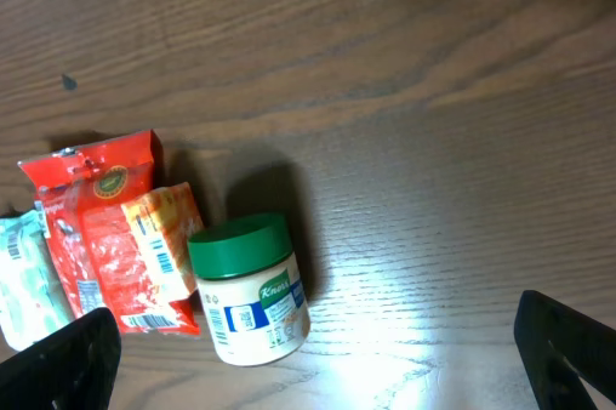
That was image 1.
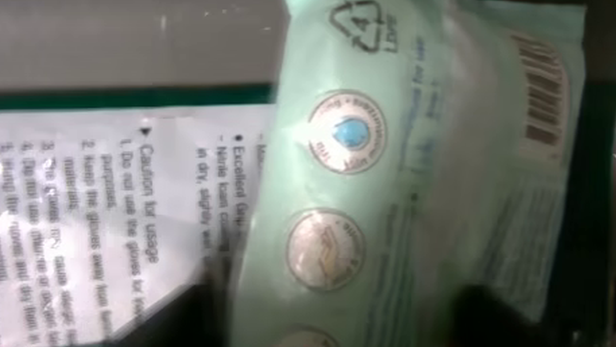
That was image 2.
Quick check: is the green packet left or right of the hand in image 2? Right.
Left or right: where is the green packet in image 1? Left.
